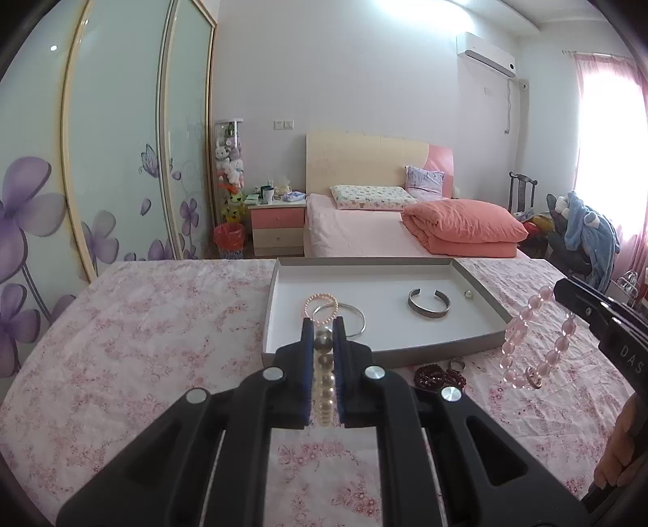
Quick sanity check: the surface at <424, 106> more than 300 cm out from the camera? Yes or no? No.
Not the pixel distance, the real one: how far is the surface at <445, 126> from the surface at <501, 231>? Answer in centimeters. Close to 155 cm.
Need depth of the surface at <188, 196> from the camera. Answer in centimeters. 161 cm.
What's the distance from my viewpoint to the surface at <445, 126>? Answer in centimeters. It's 206 cm away.
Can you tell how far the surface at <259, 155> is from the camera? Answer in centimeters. Estimated at 205 cm.
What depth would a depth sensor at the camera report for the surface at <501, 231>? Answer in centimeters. I'd say 115 cm.
